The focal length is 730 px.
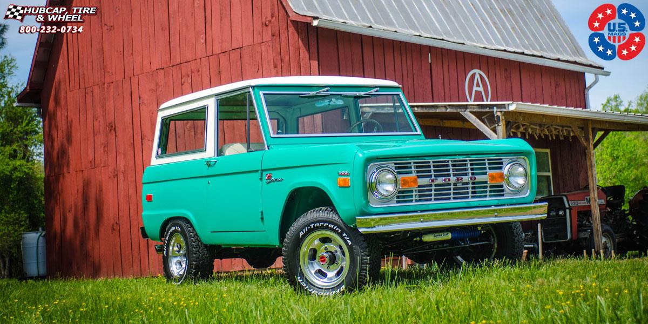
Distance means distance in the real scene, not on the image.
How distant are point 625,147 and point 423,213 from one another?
129ft

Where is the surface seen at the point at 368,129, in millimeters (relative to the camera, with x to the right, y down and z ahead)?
(426, -316, 7043)

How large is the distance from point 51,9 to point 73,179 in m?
3.85

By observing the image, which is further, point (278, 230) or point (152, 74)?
point (152, 74)

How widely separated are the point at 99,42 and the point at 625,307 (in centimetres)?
1291

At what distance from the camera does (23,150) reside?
25266mm

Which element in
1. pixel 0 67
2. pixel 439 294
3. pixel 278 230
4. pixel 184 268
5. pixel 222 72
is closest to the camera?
pixel 439 294

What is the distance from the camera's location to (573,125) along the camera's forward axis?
11.9 meters

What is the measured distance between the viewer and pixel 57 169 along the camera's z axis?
1594 cm

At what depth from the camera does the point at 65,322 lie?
16.9ft

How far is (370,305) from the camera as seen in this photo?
473 cm

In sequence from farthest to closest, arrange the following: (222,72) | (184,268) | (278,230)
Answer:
(222,72), (184,268), (278,230)

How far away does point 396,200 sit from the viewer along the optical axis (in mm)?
5688

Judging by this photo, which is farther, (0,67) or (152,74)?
(0,67)

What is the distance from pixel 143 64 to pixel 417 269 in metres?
7.86

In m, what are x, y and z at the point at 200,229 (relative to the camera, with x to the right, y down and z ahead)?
(-1.25, 0.68, 7.36)

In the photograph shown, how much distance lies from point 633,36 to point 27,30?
1571 cm

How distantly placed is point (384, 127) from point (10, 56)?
70.6 feet

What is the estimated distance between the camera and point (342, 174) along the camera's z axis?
5.59 m

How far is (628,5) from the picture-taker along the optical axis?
66.6 feet

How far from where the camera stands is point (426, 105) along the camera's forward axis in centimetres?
1044

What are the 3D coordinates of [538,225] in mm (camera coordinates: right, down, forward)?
(3414, 1012, 11602)
